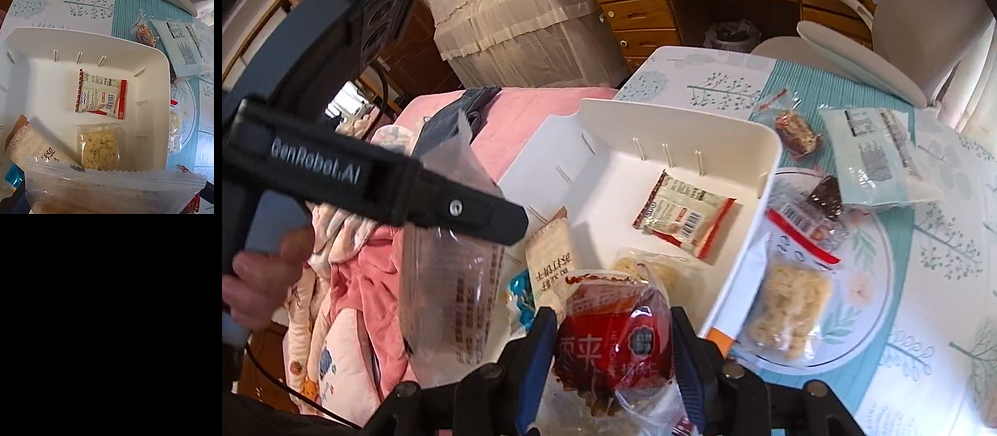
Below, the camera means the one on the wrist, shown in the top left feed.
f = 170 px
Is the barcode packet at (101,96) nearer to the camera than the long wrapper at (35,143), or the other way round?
The long wrapper, it seems.
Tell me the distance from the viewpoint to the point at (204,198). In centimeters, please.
It's 14.6 cm away.
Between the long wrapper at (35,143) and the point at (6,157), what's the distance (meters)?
~0.065 m
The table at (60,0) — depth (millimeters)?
Around 303 mm.
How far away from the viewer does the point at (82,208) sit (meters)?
It's roughly 0.069 m from the lens.
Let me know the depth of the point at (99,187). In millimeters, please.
It's about 68 mm away.
